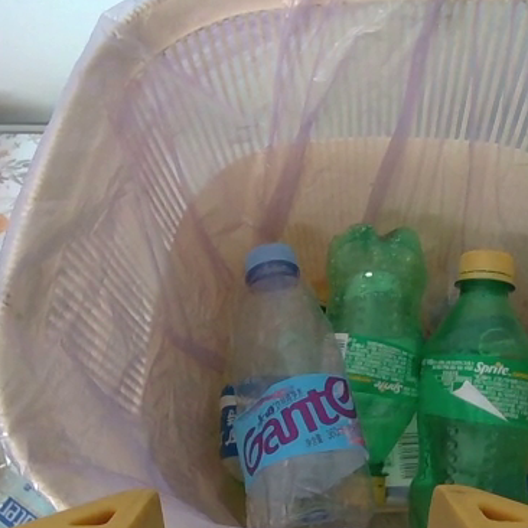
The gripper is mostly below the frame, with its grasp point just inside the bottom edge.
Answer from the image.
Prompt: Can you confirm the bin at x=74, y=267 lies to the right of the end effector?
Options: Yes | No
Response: No

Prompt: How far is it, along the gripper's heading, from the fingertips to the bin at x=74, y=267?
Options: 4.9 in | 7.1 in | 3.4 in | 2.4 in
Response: 4.9 in

